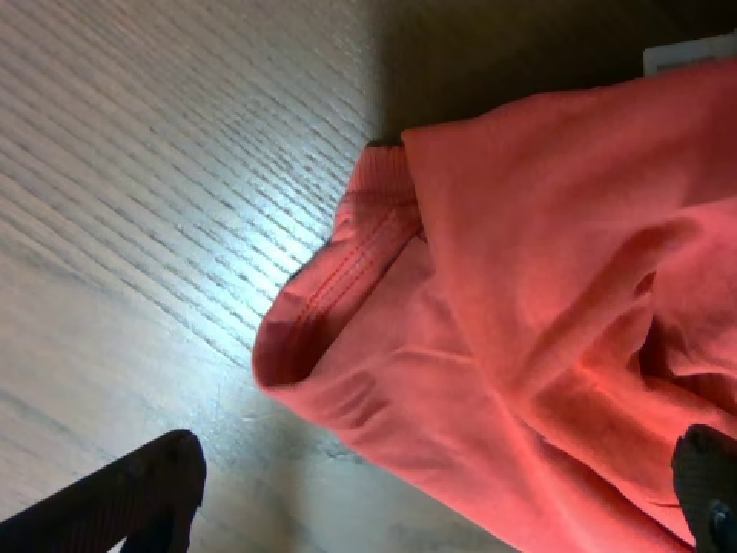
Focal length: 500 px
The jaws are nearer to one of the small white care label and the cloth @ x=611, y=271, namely the cloth.
